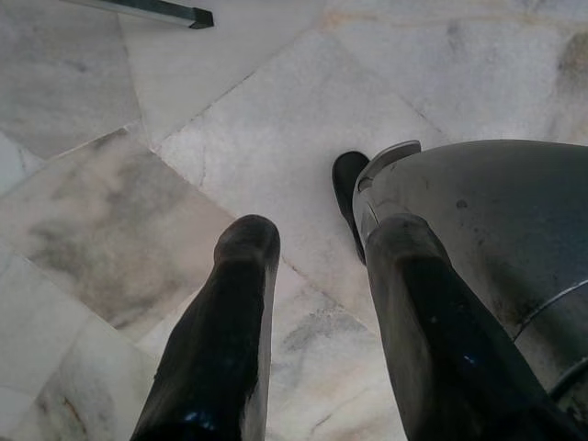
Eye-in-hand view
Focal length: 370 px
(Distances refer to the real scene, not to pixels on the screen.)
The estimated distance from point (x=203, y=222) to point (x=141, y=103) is 20.8 centimeters.
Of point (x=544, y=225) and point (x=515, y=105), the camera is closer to point (x=544, y=225).
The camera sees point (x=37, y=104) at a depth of 57.5 centimeters.
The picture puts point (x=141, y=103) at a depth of 56.6 centimeters.
